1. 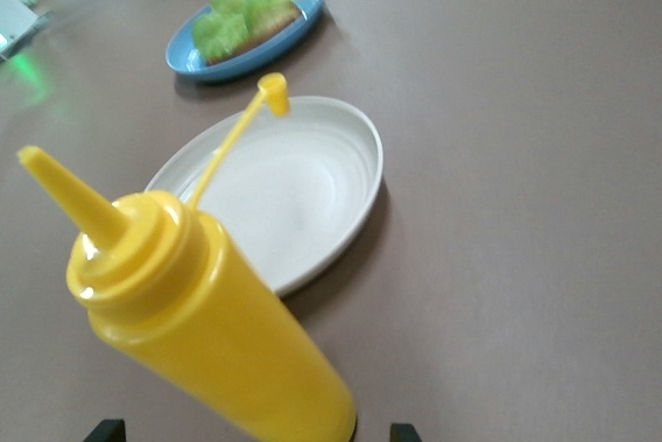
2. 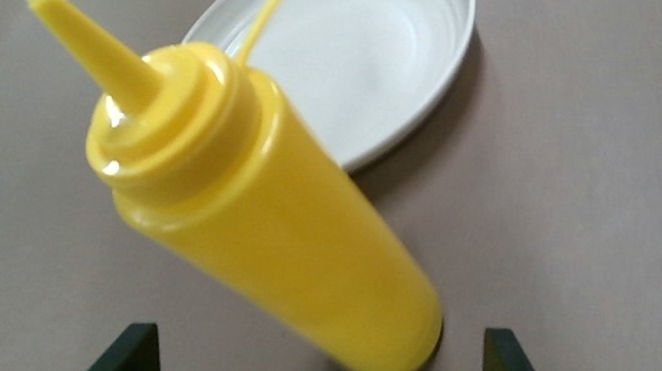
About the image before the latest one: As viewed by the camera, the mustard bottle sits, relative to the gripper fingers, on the left.
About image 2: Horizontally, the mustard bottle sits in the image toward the left.
